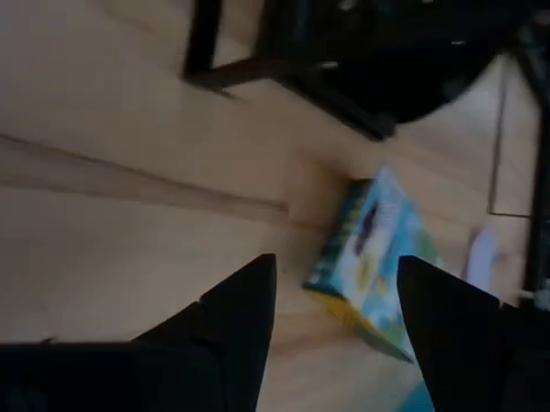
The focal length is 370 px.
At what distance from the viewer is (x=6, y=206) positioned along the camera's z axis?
102 millimetres

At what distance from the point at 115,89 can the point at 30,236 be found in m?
0.05

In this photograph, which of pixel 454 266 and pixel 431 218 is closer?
pixel 431 218

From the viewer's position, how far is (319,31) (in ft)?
0.48

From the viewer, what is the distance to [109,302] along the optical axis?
121 millimetres

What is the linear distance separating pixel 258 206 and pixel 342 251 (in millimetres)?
43

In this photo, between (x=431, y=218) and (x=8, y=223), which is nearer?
(x=8, y=223)

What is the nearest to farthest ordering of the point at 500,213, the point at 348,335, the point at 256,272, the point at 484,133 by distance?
the point at 256,272
the point at 348,335
the point at 484,133
the point at 500,213

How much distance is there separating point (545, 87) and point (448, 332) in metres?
0.61

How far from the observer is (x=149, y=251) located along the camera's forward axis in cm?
12.9

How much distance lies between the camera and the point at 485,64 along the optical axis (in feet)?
0.57

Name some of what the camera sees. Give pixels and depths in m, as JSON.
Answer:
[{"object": "packet", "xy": [372, 254], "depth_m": 0.178}]

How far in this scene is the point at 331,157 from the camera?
19.4 centimetres

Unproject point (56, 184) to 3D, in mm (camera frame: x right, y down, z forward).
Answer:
(-61, -6, 109)

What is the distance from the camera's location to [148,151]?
12.7cm

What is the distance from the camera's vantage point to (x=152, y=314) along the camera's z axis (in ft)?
0.43

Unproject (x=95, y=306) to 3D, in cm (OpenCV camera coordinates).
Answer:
(-5.5, 3.1, 11.8)
